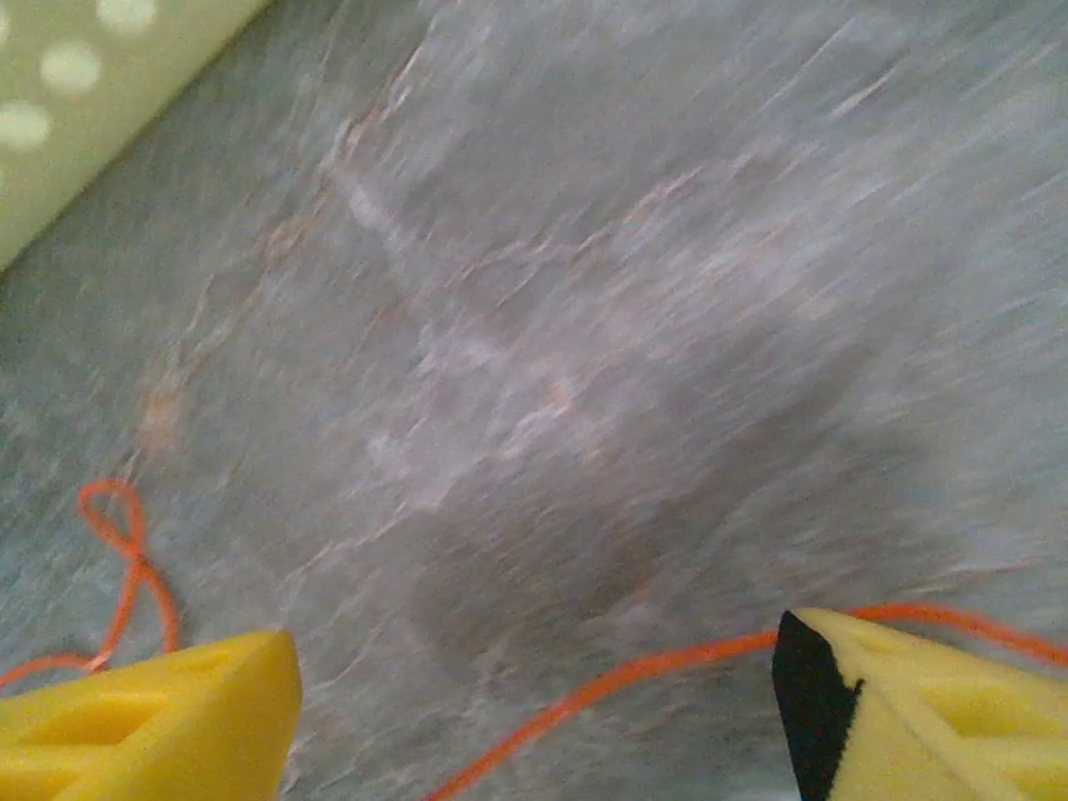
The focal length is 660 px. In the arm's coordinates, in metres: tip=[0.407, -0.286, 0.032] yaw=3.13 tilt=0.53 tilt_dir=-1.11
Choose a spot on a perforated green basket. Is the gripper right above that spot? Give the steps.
Perforated green basket: pixel (90, 67)
Going straight down, the gripper lands at: (560, 612)
Offset right in the image ~ -0.076 m
Offset up in the image ~ 0.093 m
Image right, in the arm's axes = (cos(yaw), sin(yaw)) = (cos(3.13), sin(3.13)) = (-1.000, 0.012)
Image up, in the arm's axes = (-sin(yaw), cos(yaw)) = (-0.012, -1.000)
Move = offset right * image right + offset up * image up = -0.076 * (-1.000, 0.012) + 0.093 * (-0.012, -1.000) = (0.075, -0.094) m
Goal = tip + move = (0.407, -0.286) + (0.075, -0.094) = (0.482, -0.380) m
Length of the move = sqrt(0.075**2 + (-0.094)**2) = 0.120 m
Lined up (within 0.02 m)? 0.120 >= 0.02, so no
